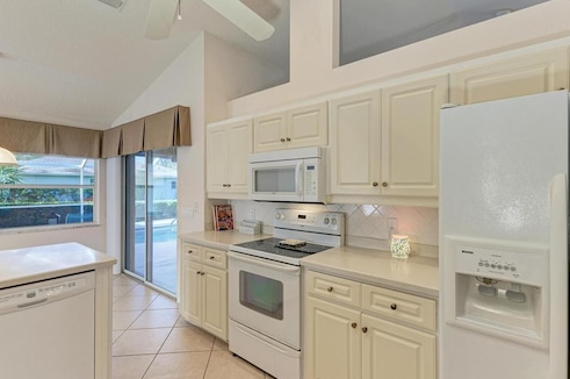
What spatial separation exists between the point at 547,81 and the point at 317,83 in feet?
5.03

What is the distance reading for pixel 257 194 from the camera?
2.66 metres

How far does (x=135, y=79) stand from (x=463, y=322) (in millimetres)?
4183

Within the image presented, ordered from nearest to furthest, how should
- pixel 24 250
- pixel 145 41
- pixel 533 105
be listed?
pixel 533 105 → pixel 24 250 → pixel 145 41

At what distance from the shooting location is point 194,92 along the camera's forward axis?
3.31 metres

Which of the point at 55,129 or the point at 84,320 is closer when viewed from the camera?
the point at 84,320

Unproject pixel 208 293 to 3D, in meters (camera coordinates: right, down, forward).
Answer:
(-0.70, 0.94, 2.73)

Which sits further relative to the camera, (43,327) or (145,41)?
(145,41)

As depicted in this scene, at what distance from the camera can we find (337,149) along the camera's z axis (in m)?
2.21

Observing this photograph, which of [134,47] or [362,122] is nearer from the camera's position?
[362,122]

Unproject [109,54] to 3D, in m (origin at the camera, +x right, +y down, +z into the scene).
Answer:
(-1.95, -1.51, 3.30)

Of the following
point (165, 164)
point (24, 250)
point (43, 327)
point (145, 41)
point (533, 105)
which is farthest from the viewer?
point (165, 164)

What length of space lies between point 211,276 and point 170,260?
70.0 inches

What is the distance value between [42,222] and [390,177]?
192 inches

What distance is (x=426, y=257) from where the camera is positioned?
2.06 meters

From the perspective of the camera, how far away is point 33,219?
4.27 m

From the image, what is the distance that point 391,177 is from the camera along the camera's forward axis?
6.33 feet

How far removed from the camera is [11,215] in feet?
13.4

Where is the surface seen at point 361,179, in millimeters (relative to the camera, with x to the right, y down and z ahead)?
(534, -72, 2078)

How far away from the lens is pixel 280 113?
2.55m

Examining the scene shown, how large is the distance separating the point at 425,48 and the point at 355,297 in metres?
1.71

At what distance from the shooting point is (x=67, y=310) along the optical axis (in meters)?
1.83

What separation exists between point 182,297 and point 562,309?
3012mm
